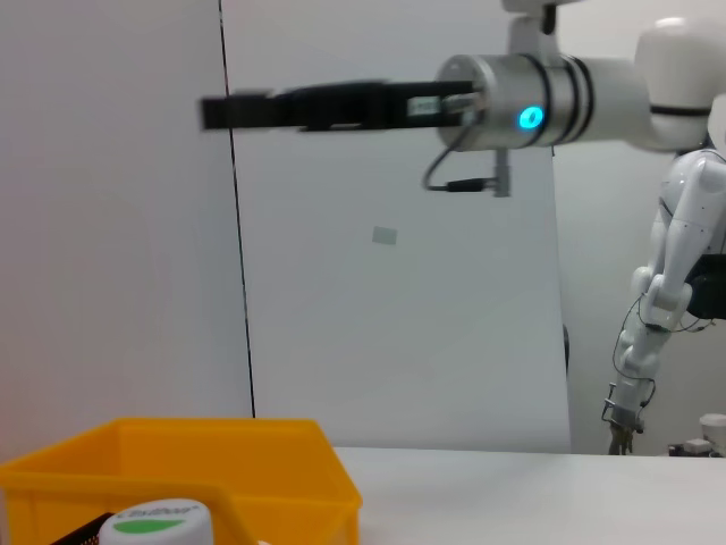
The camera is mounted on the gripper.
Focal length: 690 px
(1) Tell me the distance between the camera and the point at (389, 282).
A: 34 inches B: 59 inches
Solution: A: 34 inches
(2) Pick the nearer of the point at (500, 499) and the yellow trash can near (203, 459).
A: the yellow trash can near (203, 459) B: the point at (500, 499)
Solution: A: the yellow trash can near (203, 459)
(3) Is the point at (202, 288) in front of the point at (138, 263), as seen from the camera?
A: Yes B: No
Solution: B: No
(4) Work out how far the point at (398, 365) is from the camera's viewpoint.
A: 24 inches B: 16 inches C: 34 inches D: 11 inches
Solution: C: 34 inches
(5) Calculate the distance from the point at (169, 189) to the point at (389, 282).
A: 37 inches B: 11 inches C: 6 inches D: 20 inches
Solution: B: 11 inches
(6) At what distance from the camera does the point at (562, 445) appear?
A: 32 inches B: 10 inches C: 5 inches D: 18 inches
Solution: A: 32 inches
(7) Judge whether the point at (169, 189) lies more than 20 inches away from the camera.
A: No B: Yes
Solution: B: Yes
